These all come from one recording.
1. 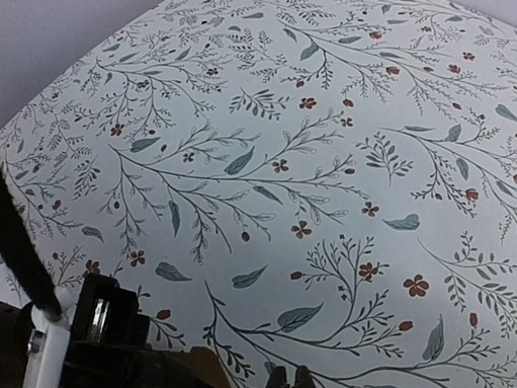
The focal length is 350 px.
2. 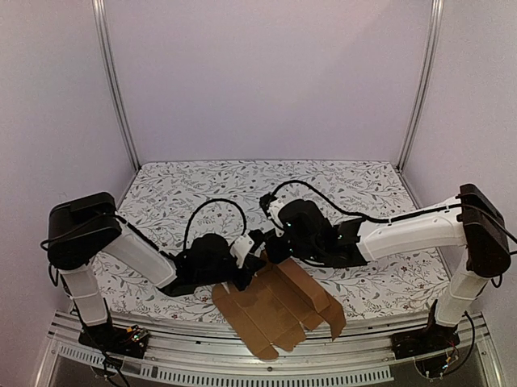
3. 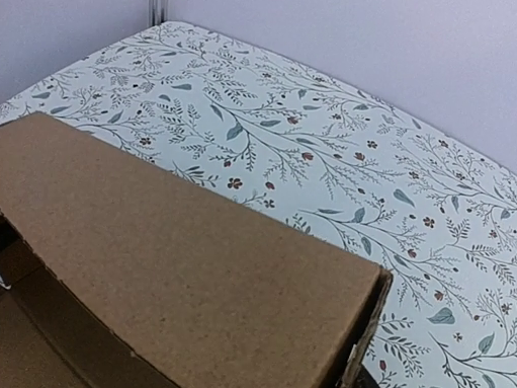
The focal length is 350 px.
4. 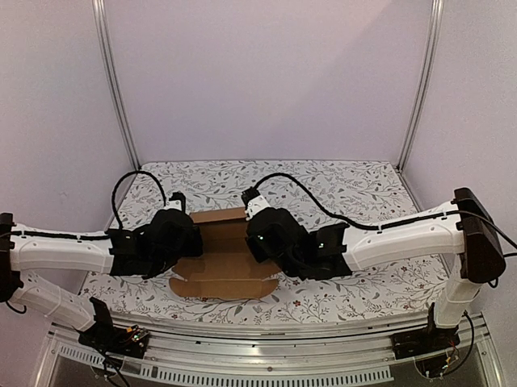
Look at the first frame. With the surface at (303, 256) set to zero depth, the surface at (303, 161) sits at 1.8 inches.
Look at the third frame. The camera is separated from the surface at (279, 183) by 15.4 inches.
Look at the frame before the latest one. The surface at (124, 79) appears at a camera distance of 19.6 inches.
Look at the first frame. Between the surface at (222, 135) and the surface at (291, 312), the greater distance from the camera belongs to the surface at (222, 135).
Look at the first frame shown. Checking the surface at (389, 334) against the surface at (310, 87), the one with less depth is the surface at (389, 334).
